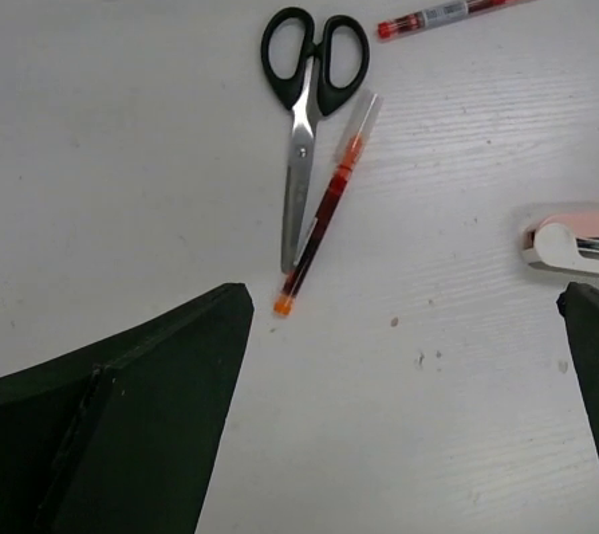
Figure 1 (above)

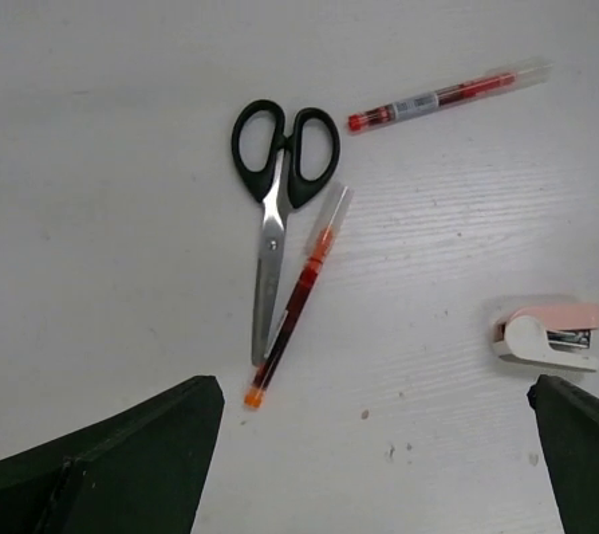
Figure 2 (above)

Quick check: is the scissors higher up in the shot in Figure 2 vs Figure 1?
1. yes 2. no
2. no
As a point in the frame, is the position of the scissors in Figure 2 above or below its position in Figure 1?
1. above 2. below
2. below
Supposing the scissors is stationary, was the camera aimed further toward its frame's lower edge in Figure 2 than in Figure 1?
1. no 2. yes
1. no
